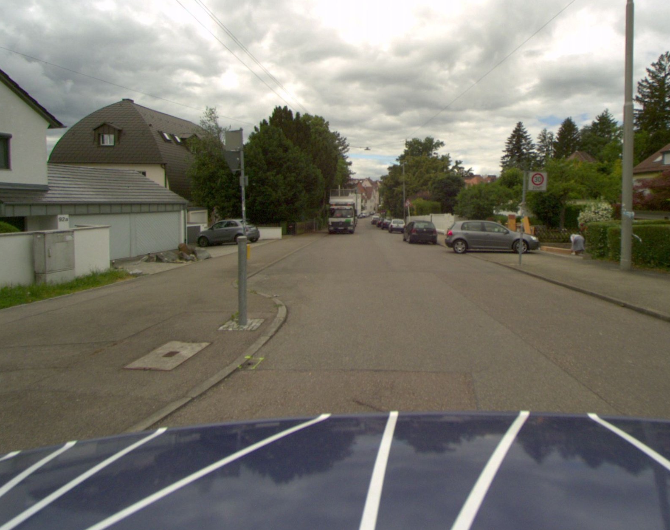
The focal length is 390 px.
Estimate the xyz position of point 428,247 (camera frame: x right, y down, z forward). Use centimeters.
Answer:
(534, -98, 2101)

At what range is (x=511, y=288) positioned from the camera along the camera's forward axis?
28.7 ft

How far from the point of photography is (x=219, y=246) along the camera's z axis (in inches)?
953

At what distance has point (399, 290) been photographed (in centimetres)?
866

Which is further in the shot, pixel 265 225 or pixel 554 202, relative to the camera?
pixel 265 225

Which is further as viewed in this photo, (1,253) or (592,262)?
(592,262)

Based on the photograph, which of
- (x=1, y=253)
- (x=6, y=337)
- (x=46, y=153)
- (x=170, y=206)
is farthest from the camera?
(x=170, y=206)

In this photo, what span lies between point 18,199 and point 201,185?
48.8ft

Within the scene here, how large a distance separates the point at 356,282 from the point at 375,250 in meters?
9.14

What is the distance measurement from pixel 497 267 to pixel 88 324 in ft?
35.0

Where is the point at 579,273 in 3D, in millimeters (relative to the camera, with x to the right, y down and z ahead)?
(6986, 288, 10122)

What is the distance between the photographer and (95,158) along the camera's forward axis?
31471mm

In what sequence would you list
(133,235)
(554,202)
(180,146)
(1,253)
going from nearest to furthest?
(1,253), (133,235), (554,202), (180,146)

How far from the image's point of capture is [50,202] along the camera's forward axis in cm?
1651

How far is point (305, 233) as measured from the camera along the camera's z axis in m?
33.4

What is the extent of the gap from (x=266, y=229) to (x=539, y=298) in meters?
20.7

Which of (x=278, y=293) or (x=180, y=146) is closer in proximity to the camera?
(x=278, y=293)

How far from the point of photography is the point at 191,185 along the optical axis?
32800mm

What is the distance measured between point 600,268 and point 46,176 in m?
20.6

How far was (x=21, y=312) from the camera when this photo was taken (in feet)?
25.0

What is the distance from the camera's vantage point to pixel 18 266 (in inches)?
355

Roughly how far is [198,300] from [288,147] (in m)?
23.8

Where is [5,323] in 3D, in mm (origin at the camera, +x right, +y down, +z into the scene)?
(-4893, 818, 6910)
